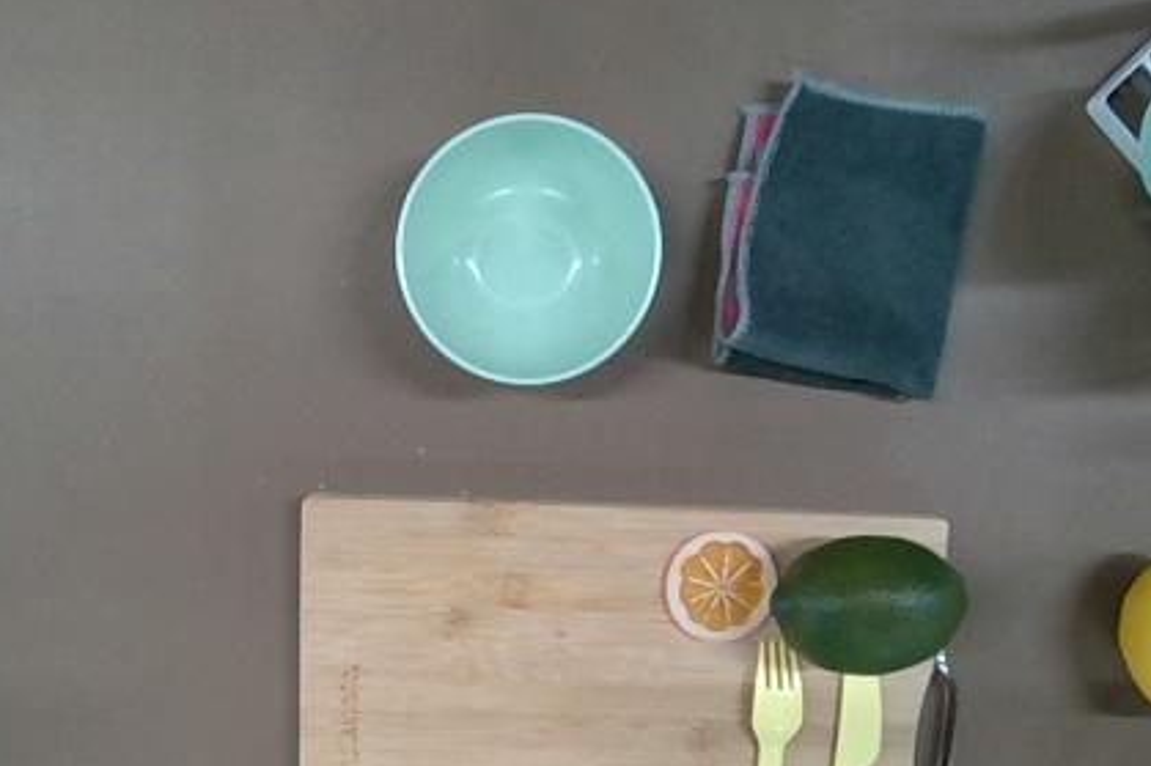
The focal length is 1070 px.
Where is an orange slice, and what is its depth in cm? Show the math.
Location: (721, 572)
Endpoints: (721, 531), (721, 641)
Size in pixels = 641 - 531 = 110 px
Actual size: about 5.7 cm
Depth = focal length * actual size / size in pixels = 1070 * 5.7 / 110 = 55.4 cm
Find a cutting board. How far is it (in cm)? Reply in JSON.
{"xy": [526, 756], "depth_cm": 56.4}
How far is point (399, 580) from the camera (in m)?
0.550
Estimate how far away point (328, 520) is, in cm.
54.8
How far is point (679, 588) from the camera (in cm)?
54.5
